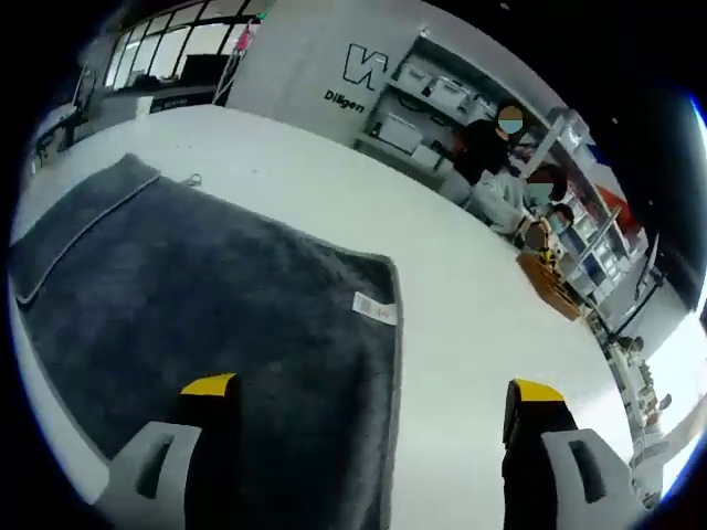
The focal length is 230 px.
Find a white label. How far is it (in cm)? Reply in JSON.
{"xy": [367, 306], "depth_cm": 25.9}
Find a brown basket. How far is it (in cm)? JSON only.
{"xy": [548, 287], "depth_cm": 64.4}
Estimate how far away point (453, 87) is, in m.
1.326
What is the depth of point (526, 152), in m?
1.947
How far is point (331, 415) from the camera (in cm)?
15.3
